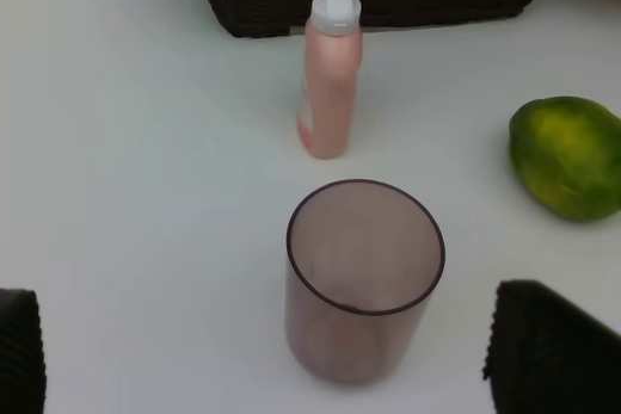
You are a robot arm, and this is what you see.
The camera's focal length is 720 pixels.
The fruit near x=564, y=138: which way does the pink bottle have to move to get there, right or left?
Right.
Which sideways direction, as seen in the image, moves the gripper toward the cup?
Right.
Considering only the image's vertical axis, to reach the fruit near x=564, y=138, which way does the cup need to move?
Up.
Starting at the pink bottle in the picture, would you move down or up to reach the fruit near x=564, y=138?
Down.
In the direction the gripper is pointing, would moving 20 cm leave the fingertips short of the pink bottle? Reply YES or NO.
YES.
